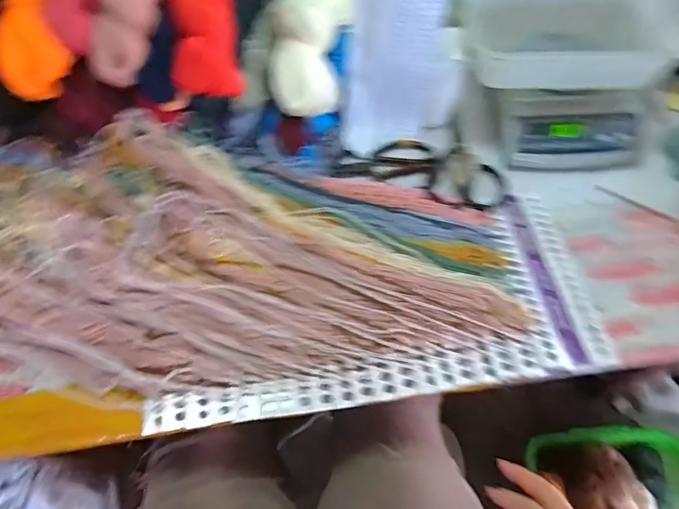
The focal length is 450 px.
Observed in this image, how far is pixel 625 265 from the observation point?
0.556m

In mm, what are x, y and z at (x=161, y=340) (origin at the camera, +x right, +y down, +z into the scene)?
(-207, 100, 510)

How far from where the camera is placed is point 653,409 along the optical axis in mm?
948

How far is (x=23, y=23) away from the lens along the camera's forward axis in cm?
48.9

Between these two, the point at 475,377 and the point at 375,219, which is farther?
the point at 375,219

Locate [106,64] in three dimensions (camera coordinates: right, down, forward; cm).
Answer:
(-27.3, -22.3, 50.8)

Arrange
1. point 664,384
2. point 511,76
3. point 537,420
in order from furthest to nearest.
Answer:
1. point 537,420
2. point 664,384
3. point 511,76

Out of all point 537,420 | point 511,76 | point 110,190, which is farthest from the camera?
point 537,420

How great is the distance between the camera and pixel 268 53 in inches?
22.63

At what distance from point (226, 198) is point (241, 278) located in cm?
11.3

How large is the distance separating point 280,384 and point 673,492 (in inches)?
33.43

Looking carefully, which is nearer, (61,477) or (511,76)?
(511,76)

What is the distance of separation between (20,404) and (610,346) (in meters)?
0.666

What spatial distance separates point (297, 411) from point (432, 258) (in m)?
0.239

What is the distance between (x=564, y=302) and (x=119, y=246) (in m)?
0.541

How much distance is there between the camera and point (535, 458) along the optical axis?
2.904 ft

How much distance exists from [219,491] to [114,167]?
16.58 inches

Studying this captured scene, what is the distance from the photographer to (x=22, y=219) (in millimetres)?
560

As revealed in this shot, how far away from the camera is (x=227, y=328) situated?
0.510 metres

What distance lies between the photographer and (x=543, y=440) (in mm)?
901

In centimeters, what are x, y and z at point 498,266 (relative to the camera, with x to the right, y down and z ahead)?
(19.7, 1.5, 56.1)

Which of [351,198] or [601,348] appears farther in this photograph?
[351,198]

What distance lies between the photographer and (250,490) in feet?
1.744
